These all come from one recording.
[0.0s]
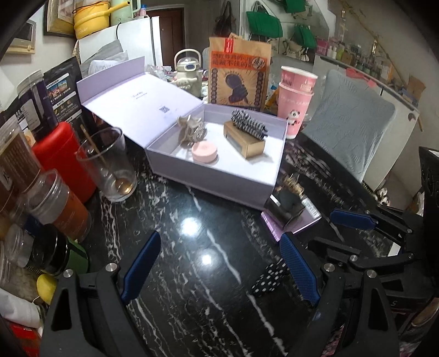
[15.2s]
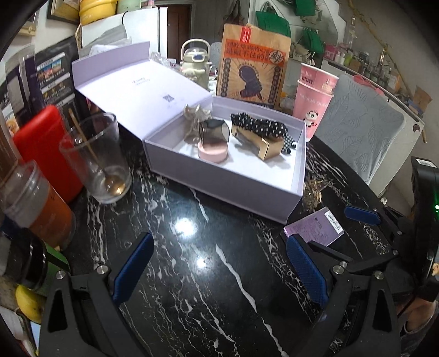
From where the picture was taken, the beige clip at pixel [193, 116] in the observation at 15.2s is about 10.0 inches away.
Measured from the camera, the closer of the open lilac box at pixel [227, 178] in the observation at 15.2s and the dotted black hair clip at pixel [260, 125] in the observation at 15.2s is the open lilac box.
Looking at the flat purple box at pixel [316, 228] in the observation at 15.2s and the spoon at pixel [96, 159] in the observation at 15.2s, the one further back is the flat purple box.
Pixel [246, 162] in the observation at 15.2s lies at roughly 11.1 inches from the camera.
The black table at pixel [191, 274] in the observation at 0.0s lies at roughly 7.6 inches from the camera.
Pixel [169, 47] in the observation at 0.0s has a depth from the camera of 103.4 inches.
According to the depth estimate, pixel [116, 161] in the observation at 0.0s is 8.5 inches from the camera.
